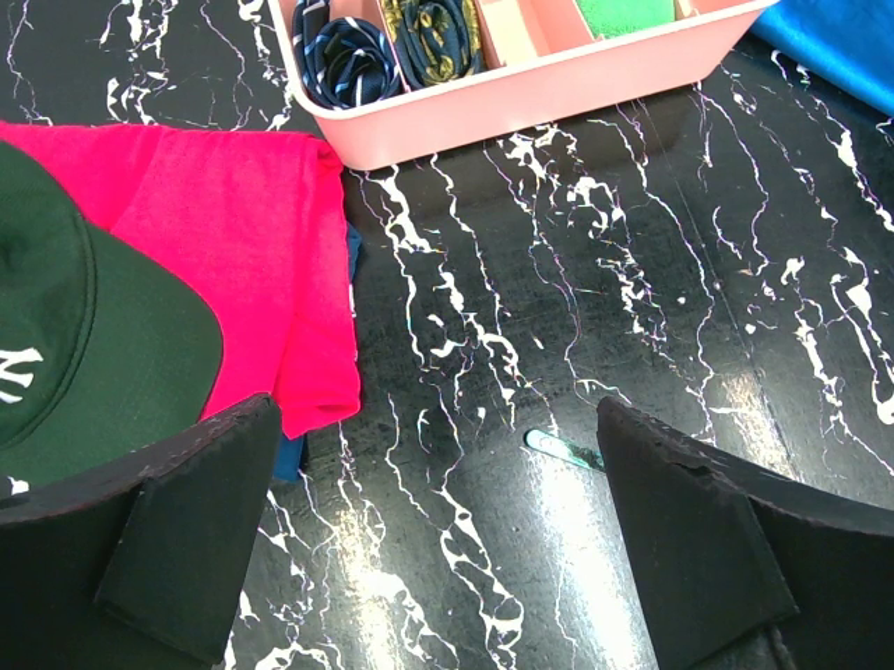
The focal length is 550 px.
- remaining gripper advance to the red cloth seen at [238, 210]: 20 cm
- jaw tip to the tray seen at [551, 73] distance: 26 cm
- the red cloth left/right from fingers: left: 13 cm
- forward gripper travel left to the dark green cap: 11 cm
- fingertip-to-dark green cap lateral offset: left: 19 cm
